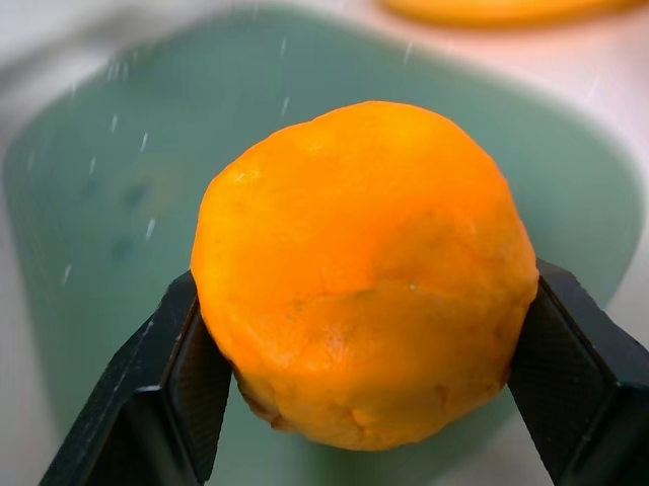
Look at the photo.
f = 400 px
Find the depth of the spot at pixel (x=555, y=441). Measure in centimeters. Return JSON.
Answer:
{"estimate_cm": 6.5}
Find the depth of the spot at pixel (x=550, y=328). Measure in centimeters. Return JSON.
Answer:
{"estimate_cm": 6.6}
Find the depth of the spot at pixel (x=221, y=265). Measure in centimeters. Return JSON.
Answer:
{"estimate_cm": 6.4}
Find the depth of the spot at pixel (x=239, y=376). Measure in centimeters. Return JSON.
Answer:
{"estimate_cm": 6.7}
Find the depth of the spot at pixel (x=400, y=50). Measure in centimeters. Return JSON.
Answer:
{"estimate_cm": 20.8}
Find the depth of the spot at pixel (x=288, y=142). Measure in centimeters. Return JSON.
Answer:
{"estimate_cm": 7.1}
